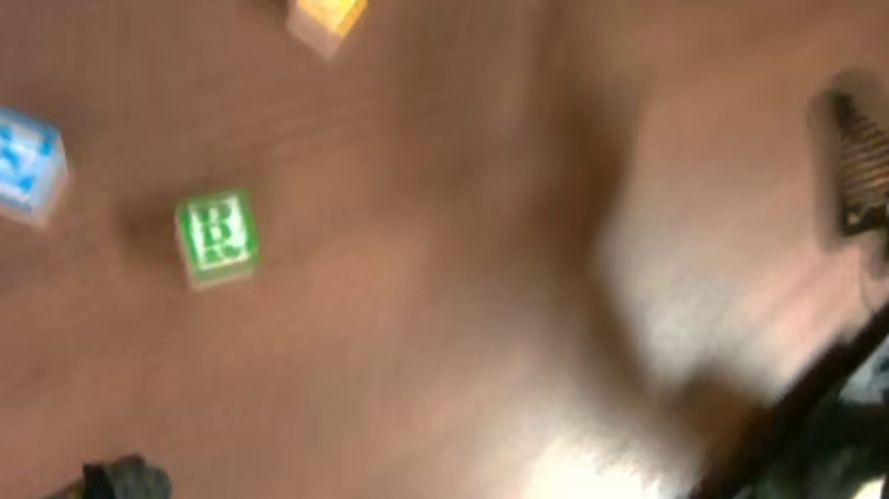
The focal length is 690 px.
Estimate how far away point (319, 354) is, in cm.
37.1
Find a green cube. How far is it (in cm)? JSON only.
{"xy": [215, 224], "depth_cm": 32.3}
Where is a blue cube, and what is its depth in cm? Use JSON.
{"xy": [9, 165], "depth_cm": 29.7}
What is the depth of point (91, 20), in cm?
35.4
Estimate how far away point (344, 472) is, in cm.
36.4
